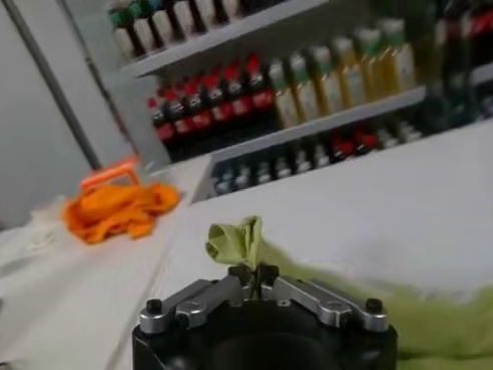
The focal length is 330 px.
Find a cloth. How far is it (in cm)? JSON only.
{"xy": [115, 209], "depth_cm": 70.6}
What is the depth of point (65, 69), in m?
1.658
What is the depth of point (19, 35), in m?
1.610
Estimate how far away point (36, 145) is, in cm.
183.4
